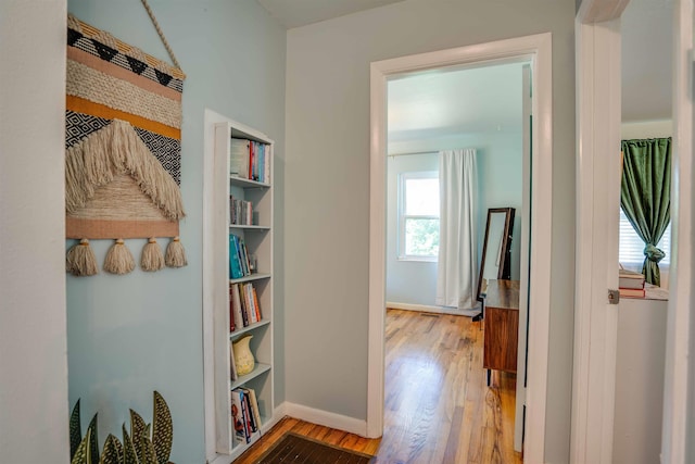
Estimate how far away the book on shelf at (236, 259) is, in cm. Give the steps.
Endpoints: (233, 234), (237, 278)
Real size ≈ 23.2 cm
Apparent size = √((237 - 233)² + (278 - 234)²) = 44 px
Focal length ≈ 320 px
Depth = focal length · real size / apparent size = 320 · 23.2 / 44 = 168.7 cm
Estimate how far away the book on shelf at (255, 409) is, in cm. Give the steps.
Endpoints: (249, 388), (259, 431)
Real size ≈ 23.4 cm
Apparent size = √((259 - 249)² + (431 - 388)²) = 44 px
Depth = focal length · real size / apparent size = 320 · 23.4 / 44 = 170.2 cm
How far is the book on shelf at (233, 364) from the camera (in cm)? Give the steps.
Endpoints: (232, 342), (234, 381)
Real size ≈ 19.8 cm
Apparent size = √((234 - 232)² + (381 - 342)²) = 39 px
Depth = focal length · real size / apparent size = 320 · 19.8 / 39 = 162.5 cm
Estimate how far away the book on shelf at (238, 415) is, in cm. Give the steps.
Endpoints: (235, 389), (239, 441)
Real size ≈ 26.8 cm
Apparent size = √((239 - 235)² + (441 - 389)²) = 52 px
Depth = focal length · real size / apparent size = 320 · 26.8 / 52 = 164.9 cm
